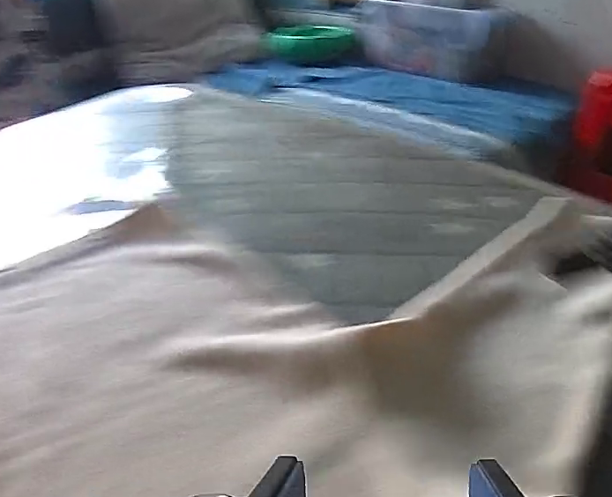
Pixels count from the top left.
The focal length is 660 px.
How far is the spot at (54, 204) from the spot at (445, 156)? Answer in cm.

31.1cm

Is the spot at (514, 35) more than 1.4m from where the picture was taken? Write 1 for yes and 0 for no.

1

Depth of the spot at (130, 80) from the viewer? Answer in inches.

84.8in

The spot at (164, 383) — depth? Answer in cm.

26.8cm

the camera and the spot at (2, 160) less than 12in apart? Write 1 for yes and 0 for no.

0

